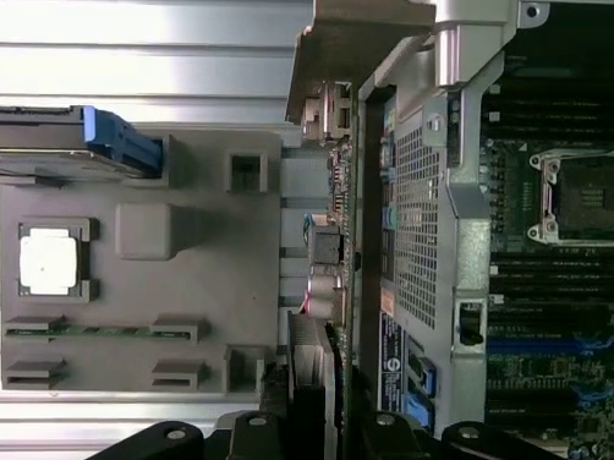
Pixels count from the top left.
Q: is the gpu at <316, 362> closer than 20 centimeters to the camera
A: yes
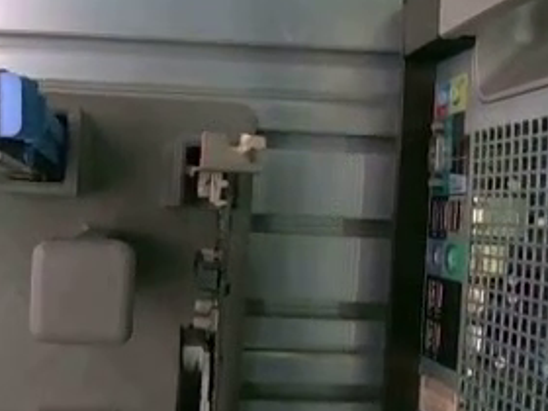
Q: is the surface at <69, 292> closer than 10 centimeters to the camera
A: no
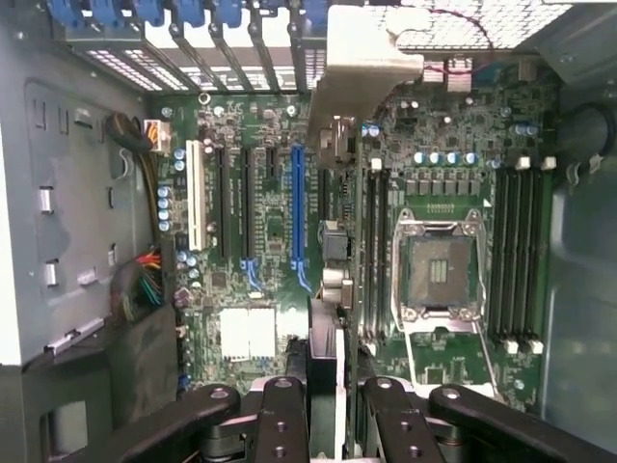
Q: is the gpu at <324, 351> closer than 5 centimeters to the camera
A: no
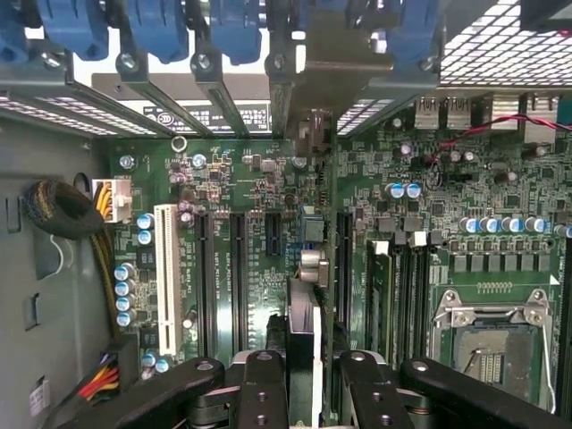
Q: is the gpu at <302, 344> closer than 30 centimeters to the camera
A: yes
